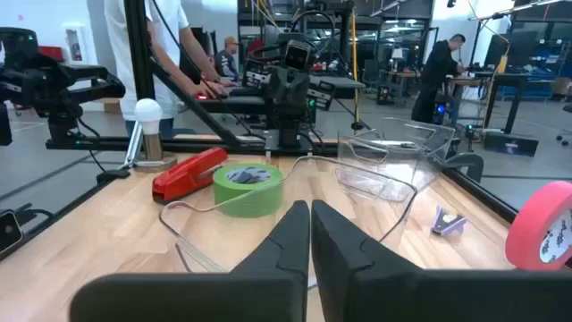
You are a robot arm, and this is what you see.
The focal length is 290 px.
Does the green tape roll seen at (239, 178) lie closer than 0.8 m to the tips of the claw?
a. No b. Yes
b
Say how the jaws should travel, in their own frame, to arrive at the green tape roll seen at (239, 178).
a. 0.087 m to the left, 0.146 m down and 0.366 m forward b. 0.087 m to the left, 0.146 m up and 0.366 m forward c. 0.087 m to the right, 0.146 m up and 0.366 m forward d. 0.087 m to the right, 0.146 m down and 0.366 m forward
a
